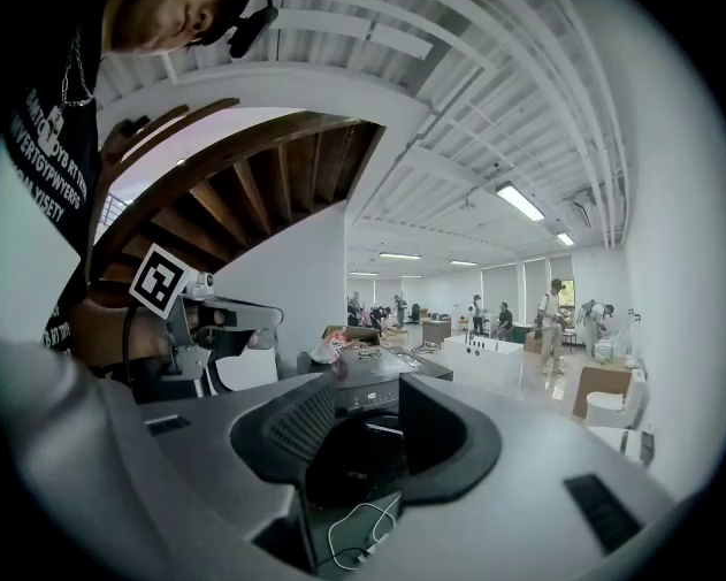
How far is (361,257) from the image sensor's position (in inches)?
194.12

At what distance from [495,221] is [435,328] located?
3.27 metres

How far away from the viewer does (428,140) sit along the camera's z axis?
1.26 meters

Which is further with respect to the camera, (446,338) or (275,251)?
(446,338)

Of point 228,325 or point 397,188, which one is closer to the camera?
point 228,325

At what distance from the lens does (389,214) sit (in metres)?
2.86

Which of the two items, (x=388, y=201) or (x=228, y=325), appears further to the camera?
(x=388, y=201)

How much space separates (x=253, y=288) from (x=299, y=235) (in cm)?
84.4

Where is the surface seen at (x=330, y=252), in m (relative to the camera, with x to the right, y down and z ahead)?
(-0.418, -0.492, 2.197)

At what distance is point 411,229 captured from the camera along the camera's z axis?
10.997 ft

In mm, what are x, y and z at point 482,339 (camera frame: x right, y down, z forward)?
(2460, 1025, 3099)

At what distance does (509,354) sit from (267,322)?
3411 mm

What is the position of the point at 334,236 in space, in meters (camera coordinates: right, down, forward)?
(-0.380, -0.714, 2.215)

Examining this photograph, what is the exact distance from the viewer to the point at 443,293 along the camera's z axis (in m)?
5.59

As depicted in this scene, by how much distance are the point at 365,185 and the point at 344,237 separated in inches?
30.33

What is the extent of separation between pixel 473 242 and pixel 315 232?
3.76m

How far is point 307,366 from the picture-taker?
0.89 m

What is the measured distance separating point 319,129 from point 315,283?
1.62m

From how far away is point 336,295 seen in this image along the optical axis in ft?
7.29

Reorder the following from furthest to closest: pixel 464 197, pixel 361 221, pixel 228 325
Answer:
pixel 361 221, pixel 464 197, pixel 228 325

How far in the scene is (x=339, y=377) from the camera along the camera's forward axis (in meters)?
0.76

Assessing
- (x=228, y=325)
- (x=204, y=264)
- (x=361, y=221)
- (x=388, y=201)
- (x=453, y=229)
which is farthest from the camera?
(x=453, y=229)

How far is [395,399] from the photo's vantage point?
718 millimetres
